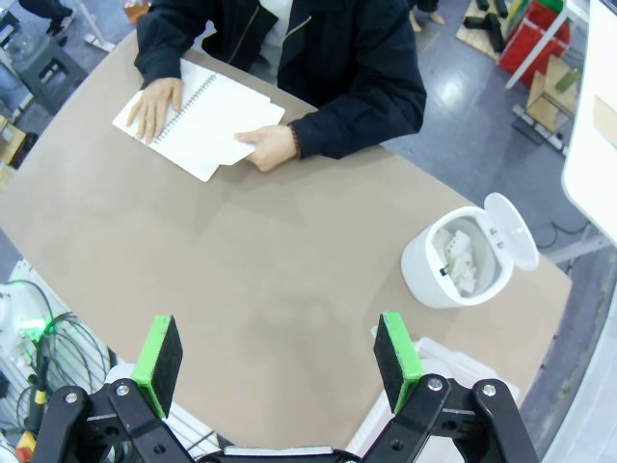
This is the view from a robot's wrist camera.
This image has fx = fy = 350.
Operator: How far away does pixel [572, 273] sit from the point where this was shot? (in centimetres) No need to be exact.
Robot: approx. 149 centimetres
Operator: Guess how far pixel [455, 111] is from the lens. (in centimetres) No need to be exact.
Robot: approx. 168 centimetres
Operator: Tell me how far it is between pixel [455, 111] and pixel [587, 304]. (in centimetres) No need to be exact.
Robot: approx. 128 centimetres
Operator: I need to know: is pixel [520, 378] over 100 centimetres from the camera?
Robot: no
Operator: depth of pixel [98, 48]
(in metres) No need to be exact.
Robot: approx. 1.75 metres
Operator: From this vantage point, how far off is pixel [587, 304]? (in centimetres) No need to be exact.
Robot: approx. 145 centimetres
